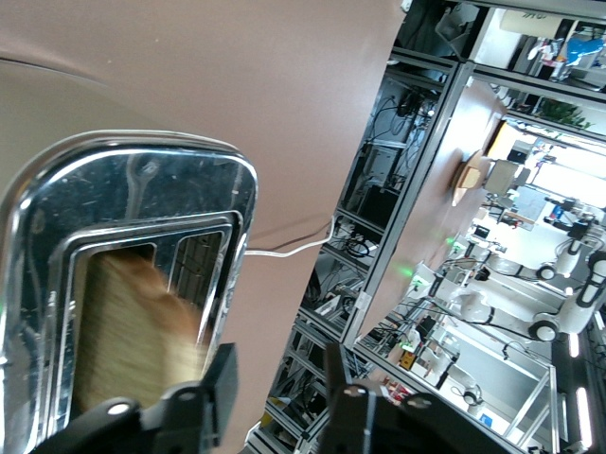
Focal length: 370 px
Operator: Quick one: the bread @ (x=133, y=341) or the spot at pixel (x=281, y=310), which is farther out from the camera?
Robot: the spot at pixel (x=281, y=310)
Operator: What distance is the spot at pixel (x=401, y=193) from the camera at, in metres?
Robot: 1.318 m
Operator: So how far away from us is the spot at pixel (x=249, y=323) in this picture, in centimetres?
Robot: 71.9 cm
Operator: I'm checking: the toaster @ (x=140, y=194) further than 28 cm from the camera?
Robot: nope
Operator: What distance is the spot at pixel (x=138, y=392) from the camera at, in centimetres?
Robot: 18.8 cm
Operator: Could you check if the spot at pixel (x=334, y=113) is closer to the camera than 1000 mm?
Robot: yep
